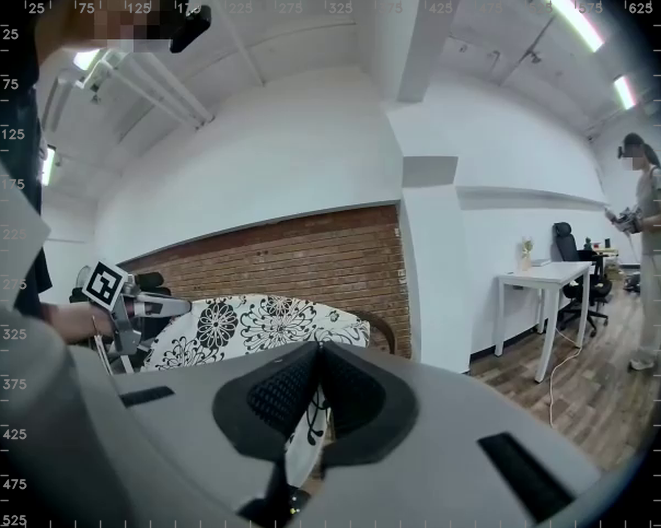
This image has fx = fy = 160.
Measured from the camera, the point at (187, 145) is 1.3m away.
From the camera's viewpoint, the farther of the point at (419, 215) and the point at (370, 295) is the point at (370, 295).
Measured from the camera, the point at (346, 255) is 1.3m away.
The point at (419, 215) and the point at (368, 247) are 0.4m apart.
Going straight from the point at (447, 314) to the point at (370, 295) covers 0.6m.
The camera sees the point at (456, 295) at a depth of 1.0m.
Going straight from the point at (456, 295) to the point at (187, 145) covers 3.0m.
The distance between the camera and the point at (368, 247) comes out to 1.2m.
